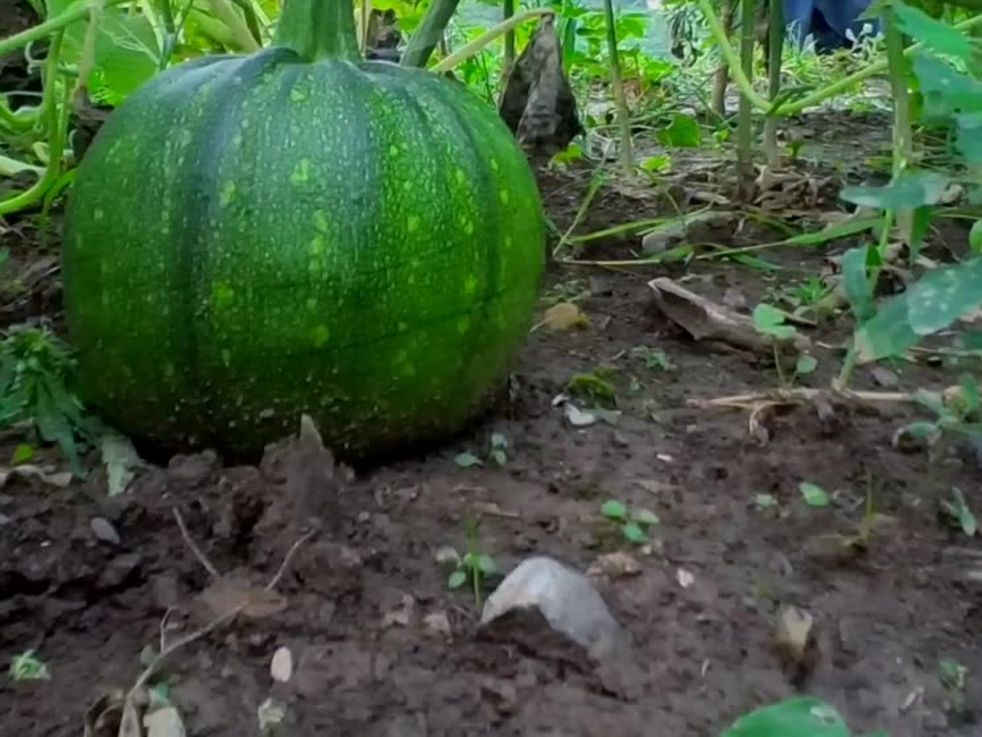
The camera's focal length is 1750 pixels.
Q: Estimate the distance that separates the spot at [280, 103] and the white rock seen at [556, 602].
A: Just about 25.0 centimeters.
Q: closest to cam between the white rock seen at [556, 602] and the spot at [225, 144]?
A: That would be the white rock seen at [556, 602].
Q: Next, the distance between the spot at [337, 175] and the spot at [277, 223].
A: Approximately 3.2 centimeters.
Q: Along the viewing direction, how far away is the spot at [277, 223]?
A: 72.0 centimeters, roughly.
